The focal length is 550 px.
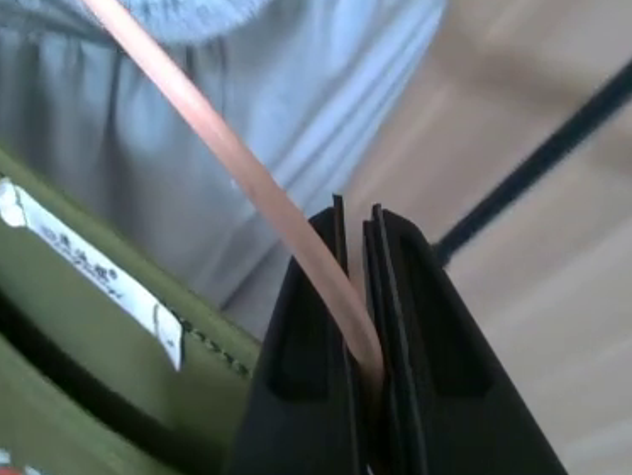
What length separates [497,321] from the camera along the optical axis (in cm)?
86.0

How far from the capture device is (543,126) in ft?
1.92

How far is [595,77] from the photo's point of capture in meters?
0.53

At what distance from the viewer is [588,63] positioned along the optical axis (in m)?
0.52
